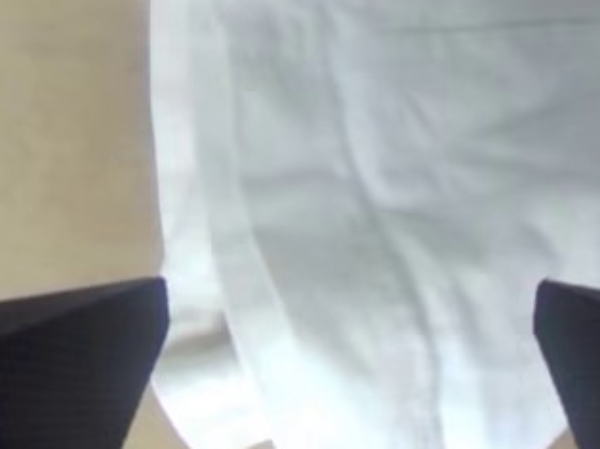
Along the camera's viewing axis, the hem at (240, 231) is 14.7 centimeters out.
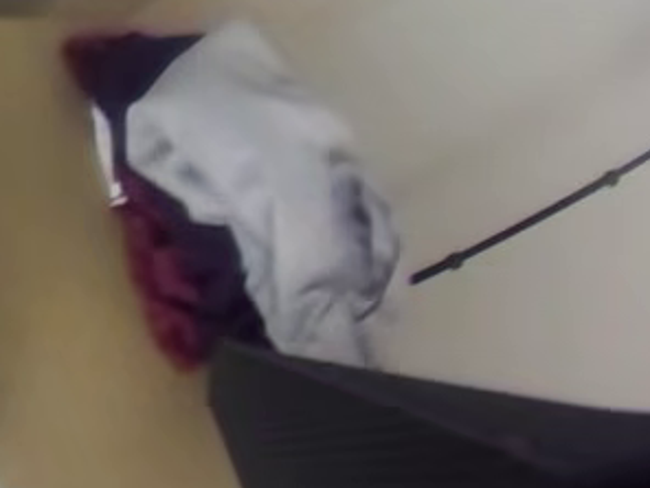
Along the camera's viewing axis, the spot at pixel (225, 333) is 54.6 centimeters out.
